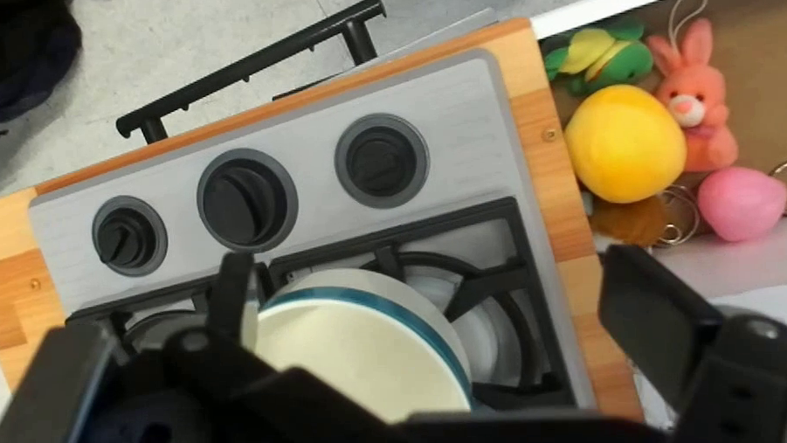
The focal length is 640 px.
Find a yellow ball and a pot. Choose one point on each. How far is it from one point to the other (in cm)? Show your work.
Yellow ball: pixel (624, 143), depth ≈ 33.2 cm
Pot: pixel (357, 350), depth ≈ 26.3 cm
Gap in the image plane ≈ 16.8 cm
Depth gap = 33.2 − 26.3 = 6.9 cm
Total distance = √(gap in the image plane² + depth gap²) = √(16.8² + 6.9²) = 18.2 cm
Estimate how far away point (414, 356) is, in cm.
25.6
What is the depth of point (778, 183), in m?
0.356
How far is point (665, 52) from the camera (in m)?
0.360
